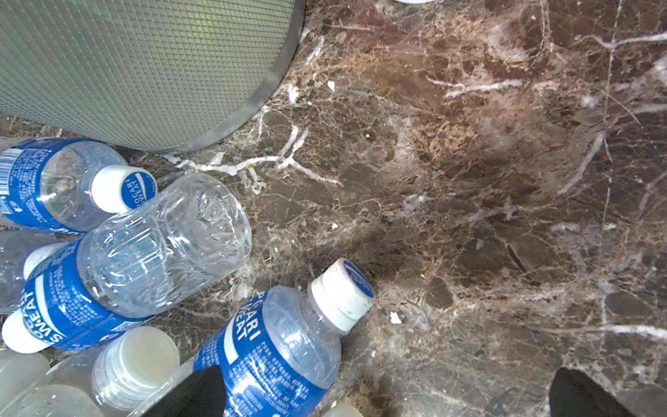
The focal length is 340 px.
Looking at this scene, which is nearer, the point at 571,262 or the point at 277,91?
the point at 571,262

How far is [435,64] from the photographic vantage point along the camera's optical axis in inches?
8.60

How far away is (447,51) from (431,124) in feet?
0.164

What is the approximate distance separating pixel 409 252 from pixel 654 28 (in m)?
0.193

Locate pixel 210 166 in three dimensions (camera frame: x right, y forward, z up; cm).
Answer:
(-9.2, 27.7, 3.1)

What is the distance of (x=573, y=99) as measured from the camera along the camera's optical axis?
18.2 cm

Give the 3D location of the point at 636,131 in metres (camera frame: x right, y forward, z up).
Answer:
(0.172, 0.166, 0.041)

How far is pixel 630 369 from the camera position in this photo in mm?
154

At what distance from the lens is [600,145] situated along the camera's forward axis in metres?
0.173

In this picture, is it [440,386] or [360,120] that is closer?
[440,386]

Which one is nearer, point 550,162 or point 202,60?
point 550,162

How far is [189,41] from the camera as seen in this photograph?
0.658ft

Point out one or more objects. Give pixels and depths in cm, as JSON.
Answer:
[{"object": "white cap", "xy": [341, 297], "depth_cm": 17.3}]

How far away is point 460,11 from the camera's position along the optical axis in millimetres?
217

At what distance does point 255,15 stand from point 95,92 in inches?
3.87

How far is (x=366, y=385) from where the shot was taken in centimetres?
20.7

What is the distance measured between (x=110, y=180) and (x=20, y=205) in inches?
2.27

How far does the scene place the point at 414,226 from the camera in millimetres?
209
